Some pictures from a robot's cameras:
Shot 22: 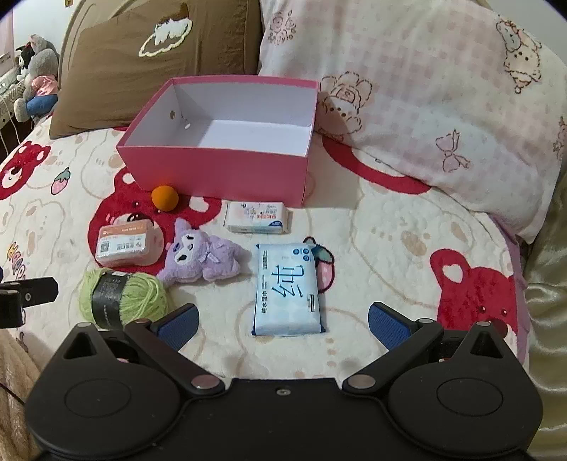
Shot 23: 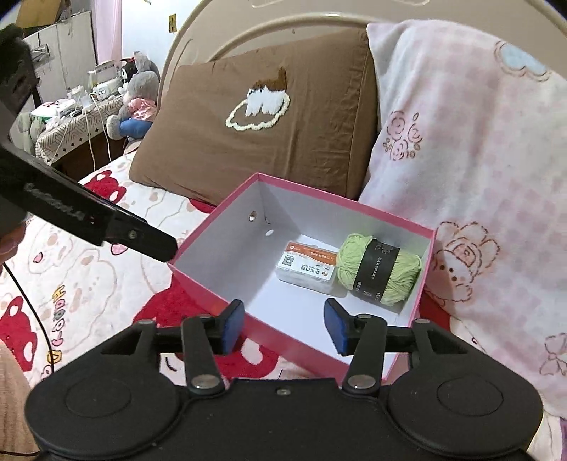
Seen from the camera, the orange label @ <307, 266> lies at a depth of 35.9 cm.
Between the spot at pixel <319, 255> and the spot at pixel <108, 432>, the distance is 34.8 cm.
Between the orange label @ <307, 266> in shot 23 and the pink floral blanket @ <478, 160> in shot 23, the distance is 26.2 cm.
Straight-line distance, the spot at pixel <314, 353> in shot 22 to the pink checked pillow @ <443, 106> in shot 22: 40.3 cm.
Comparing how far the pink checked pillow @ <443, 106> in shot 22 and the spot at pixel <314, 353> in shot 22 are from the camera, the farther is the pink checked pillow @ <443, 106> in shot 22.
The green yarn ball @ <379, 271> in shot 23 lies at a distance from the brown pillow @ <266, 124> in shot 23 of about 28.1 cm.
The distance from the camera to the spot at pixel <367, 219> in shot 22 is 36.3 cm.
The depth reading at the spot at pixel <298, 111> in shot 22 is 43.2 cm.
